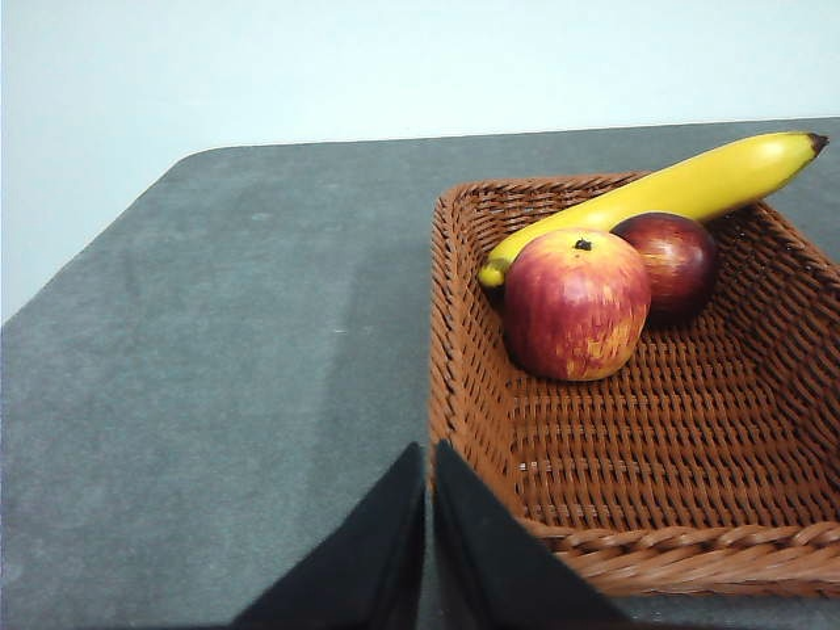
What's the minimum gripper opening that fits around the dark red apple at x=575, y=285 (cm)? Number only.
6.7
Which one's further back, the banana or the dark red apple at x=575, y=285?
banana
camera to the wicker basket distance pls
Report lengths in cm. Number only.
25.6
